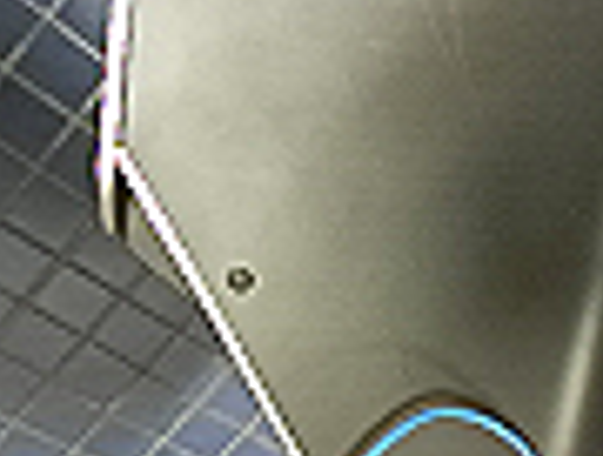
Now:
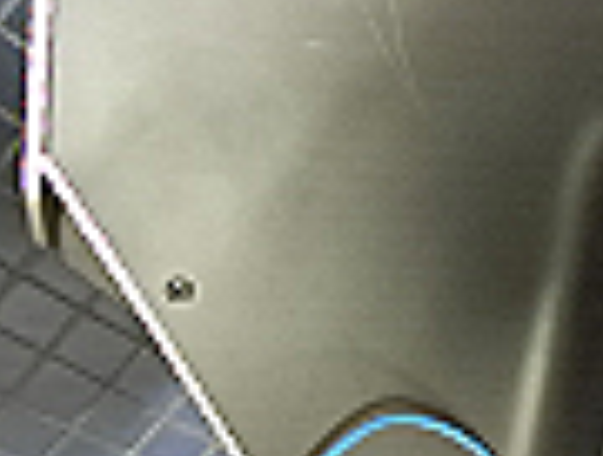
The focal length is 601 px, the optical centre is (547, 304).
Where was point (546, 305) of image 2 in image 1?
[591, 304]
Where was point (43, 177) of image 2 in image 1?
[117, 170]
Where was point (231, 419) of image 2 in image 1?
[284, 407]
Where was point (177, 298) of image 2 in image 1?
[239, 290]
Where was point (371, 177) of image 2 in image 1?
[426, 175]
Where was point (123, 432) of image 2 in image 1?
[157, 417]
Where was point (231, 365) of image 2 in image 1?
[286, 355]
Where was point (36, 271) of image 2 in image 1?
[78, 258]
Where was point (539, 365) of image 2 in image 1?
[582, 364]
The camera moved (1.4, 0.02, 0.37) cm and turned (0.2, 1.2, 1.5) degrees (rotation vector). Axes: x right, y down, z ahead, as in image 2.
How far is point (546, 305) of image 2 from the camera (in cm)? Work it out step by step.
Same point in image 1: (591, 304)
Lens distortion: small
With the camera's turn undone = (591, 304) rotated by (-0.2, -1.2, -1.5) degrees = (578, 305)
Parallax in x = 578 - 546 = 32 px
Pixels from centre = 578 - 547 = 31 px
Depth = (focal length · move right - pixels from centre · move ahead) / parallax = (601 · 1.4 - 31 · 0.37) / 32 = (841.4 - 11.47) / 32 = 829.93 / 32 = 25.9 cm
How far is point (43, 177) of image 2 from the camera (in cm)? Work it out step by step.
Same point in image 1: (117, 170)
Lens distortion: small
With the camera's turn undone = (117, 170) rotated by (-0.2, -1.2, -1.5) degrees = (95, 182)
Parallax in x = 95 - 43 = 52 px
Pixels from centre = 95 - 547 = -452 px
Depth = (focal length · move right - pixels from centre · move ahead) / parallax = (601 · 1.4 - (-452) · 0.37) / 52 = (841.4 - (-167.24)) / 52 = 1008.64 / 52 = 19.4 cm
